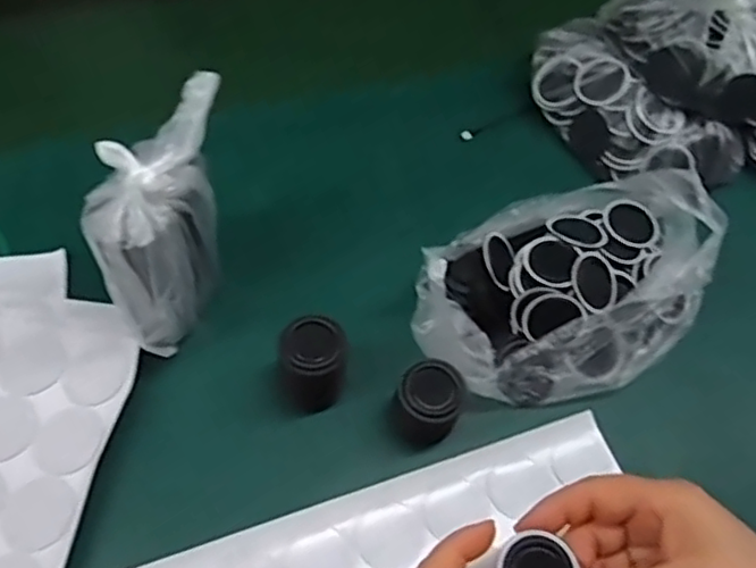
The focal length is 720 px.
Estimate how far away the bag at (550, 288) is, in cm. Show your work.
Edge pixels: (410, 327), (718, 259)
Physical span: about 19.8 cm
Span in pixels = sqrt((718 - 410)^2 + (327 - 259)^2) = 315 px
Depth = focal length * physical span / span in pixels = 720 * 19.8 / 315 = 45.3 cm
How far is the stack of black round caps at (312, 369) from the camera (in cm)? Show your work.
Edge pixels: (312, 315), (312, 413)
Physical span: about 5.9 cm
Span in pixels = 413 - 315 = 98 px
Depth = focal length * physical span / span in pixels = 720 * 5.9 / 98 = 43.3 cm
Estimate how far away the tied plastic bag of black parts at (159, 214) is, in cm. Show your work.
Edge pixels: (182, 89), (180, 342)
Physical span: about 14.9 cm
Span in pixels = sqrt((182 - 180)^2 + (342 - 89)^2) = 253 px
Depth = focal length * physical span / span in pixels = 720 * 14.9 / 253 = 42.4 cm
